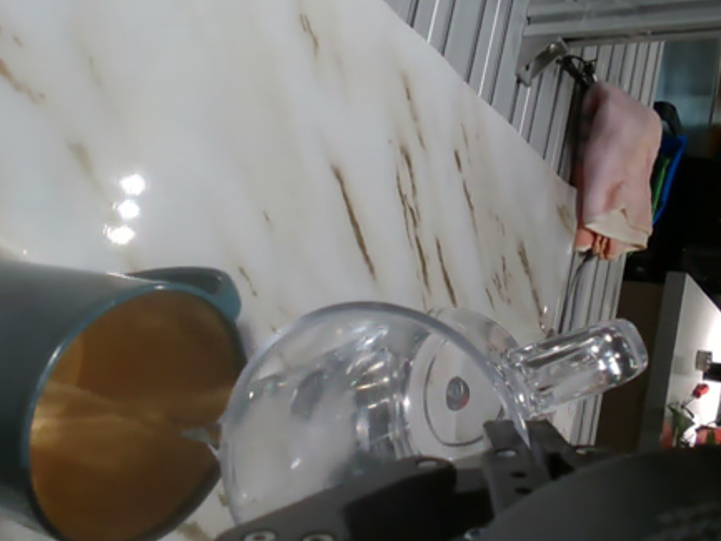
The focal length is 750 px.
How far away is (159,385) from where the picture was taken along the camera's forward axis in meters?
0.282

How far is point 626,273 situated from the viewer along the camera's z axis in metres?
2.190

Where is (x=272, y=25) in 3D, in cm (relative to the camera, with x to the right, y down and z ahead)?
(-4.7, -13.2, 40.7)

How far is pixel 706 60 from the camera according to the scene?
4.405 meters

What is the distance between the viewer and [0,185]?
0.972 ft

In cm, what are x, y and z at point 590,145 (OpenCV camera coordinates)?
(24.8, -13.5, 80.4)

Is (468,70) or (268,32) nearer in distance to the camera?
(268,32)

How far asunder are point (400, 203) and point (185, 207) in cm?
19.6

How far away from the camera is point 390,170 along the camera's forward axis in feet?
1.692

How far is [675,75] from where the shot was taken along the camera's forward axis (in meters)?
3.925

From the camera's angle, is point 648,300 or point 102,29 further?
point 648,300

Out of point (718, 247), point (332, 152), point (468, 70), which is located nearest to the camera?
point (332, 152)

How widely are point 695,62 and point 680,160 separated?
79.48 inches

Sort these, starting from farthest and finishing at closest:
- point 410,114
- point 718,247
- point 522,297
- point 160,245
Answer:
1. point 718,247
2. point 522,297
3. point 410,114
4. point 160,245

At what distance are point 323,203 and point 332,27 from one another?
0.105 metres

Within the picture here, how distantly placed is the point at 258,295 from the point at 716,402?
7.369 ft

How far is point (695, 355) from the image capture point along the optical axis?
7.050 feet

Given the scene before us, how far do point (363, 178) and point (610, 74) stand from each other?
52.2 centimetres

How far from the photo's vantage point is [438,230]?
579 millimetres

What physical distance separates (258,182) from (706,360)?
216.8 centimetres

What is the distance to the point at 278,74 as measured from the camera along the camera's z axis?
1.361ft

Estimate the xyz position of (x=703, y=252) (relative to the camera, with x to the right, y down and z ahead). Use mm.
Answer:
(1158, -62, 2503)

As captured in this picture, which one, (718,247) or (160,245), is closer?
(160,245)
